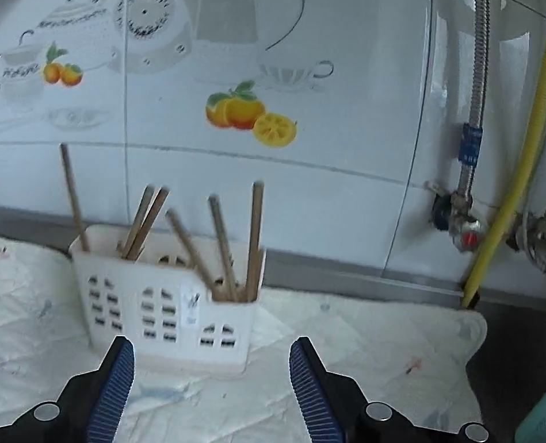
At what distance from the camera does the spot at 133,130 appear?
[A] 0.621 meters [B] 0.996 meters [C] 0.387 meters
C
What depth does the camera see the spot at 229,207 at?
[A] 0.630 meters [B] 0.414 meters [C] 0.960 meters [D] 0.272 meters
B
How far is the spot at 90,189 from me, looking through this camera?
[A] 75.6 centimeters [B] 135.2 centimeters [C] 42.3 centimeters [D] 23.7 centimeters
C
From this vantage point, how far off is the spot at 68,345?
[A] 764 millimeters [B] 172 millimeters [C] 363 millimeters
C
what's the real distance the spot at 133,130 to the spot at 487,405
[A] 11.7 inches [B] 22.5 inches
B
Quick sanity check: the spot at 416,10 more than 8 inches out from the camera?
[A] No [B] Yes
B
